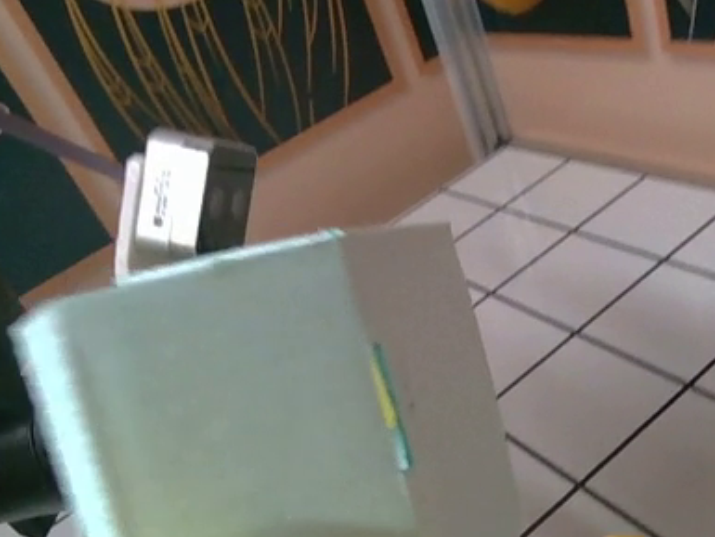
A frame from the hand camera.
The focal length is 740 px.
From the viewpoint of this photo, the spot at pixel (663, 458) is 16 in away.
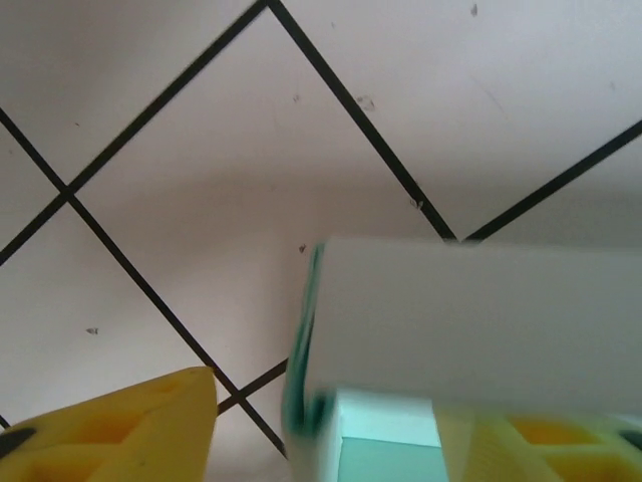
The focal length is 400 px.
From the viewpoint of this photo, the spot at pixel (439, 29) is 5 in away.
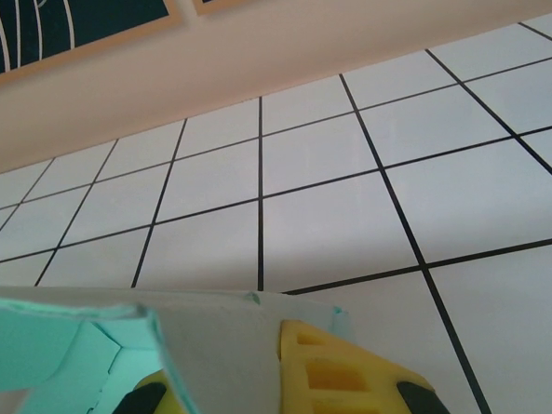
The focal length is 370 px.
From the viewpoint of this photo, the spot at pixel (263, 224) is 11 in away.
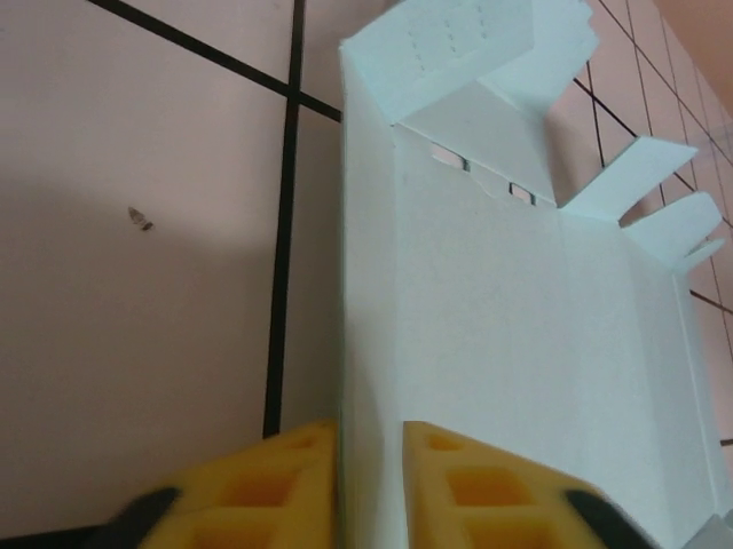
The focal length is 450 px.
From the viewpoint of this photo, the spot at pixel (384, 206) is 5 in away.
